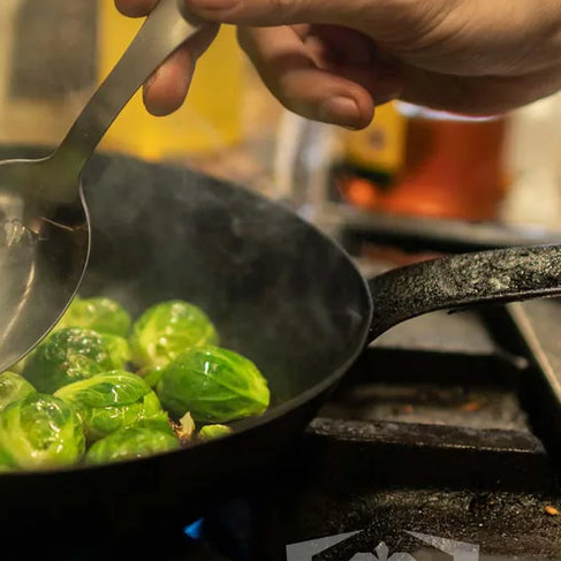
Q: What's the physical length of the brussels sprout at (213, 386)?
A: 1.3 inches
Q: Could you tell me how far apart the metal spoon at (38, 206) and the brussels sprout at (213, 386) really are?
A: 3.1 inches
Q: How far does the camera sit from the brussels sprout at (213, 386)?
A: 16.4 inches
